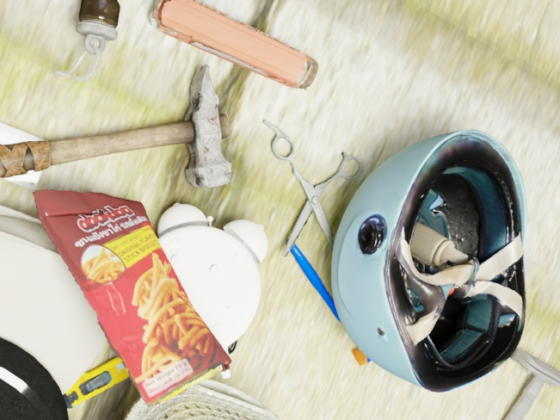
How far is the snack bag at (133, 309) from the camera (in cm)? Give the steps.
Edge pixels: (53, 189), (171, 394)
Physical span ~ 21.3 cm
Span in pixels = sqrt((171 - 53)**2 + (394 - 189)**2) = 237 px
Focal length ~ 790 px
Depth = focal length * physical span / span in pixels = 790 * 21.3 / 237 = 71.0 cm
